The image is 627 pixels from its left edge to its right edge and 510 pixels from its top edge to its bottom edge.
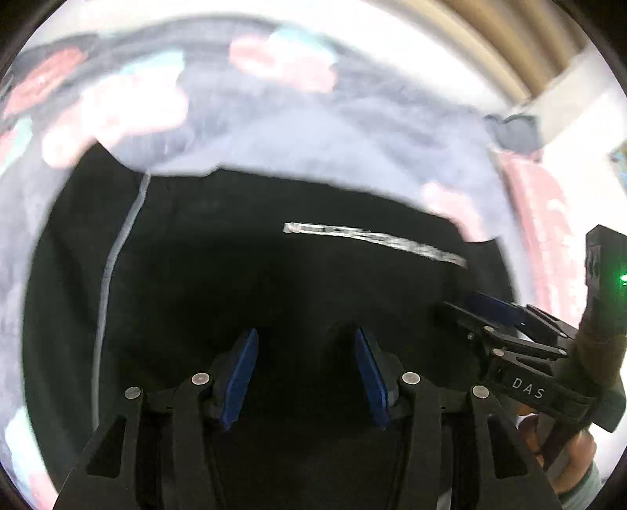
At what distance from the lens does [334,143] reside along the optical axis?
301 millimetres

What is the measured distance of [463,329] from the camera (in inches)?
5.56

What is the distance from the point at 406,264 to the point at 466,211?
0.312 meters

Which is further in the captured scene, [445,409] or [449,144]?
[449,144]

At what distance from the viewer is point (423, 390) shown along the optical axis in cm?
6.8

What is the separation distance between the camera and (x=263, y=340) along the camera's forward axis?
0.423 feet

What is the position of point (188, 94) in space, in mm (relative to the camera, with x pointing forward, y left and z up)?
(238, 166, 238)

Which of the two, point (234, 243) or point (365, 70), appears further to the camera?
point (365, 70)

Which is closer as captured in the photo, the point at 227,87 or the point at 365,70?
the point at 227,87

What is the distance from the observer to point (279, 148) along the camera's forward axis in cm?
26.3

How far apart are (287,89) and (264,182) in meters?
0.264

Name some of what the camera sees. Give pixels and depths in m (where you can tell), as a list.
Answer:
- slatted wooden headboard [506,43]
- black shirt [274,283]: 0.143 m
- green light [623,277]

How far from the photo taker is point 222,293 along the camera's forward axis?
0.133 metres

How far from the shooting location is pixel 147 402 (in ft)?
0.200

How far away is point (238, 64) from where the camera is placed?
294 mm

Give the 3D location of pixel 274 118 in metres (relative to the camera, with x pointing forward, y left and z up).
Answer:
(0.281, 0.047, 0.201)

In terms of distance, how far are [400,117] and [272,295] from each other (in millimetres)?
457

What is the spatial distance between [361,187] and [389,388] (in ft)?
0.848
